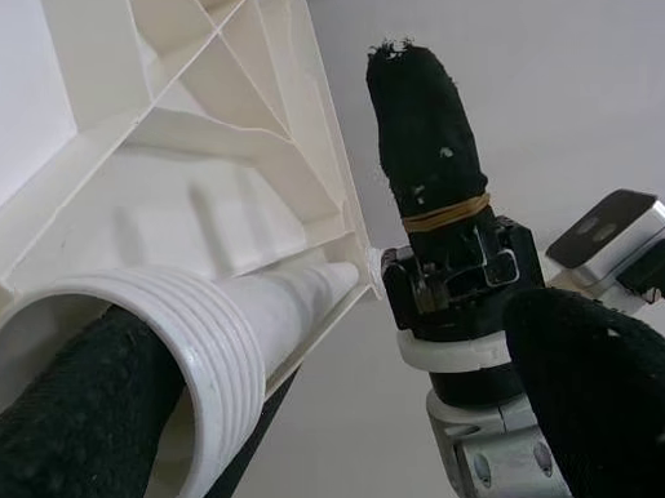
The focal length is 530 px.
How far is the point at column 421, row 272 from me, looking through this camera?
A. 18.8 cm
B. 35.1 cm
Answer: A
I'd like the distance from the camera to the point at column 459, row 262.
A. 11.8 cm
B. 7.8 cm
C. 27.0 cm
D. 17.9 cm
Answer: D
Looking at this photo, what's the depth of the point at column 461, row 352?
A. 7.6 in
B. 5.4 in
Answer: A
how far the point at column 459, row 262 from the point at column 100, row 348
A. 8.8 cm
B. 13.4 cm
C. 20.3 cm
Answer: B
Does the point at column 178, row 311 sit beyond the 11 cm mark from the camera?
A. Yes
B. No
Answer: B
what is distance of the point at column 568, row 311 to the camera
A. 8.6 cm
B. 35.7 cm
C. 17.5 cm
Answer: A
